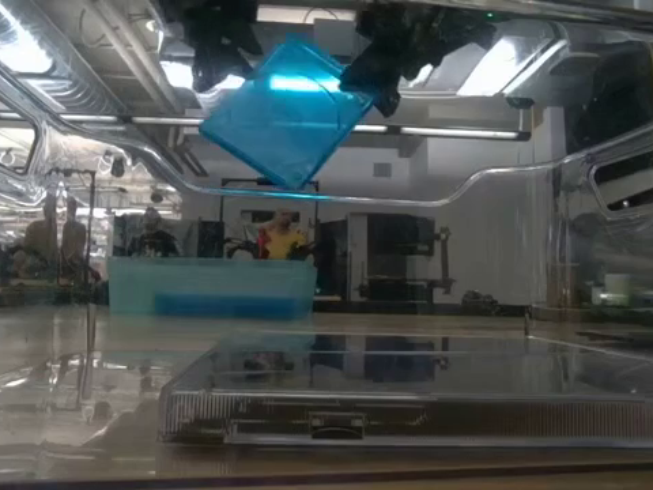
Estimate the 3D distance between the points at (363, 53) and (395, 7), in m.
0.079
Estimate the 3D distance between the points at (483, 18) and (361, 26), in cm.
15.2
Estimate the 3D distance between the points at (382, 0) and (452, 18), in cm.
8.8
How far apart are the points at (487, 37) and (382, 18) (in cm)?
13.7
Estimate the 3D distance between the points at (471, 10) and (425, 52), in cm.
9.4
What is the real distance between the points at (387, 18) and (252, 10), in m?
0.177
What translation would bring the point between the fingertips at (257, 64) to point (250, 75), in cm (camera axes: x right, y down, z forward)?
-1.0, 0.9, 1.1
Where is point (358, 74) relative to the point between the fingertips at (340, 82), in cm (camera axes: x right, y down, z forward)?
2.0, -0.6, -1.0
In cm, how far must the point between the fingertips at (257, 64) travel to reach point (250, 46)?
2.4
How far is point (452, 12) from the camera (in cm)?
54.4
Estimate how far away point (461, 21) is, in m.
0.546
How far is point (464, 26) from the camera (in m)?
0.549
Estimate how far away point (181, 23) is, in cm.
54.6
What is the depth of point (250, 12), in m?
0.588
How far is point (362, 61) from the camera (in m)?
0.519
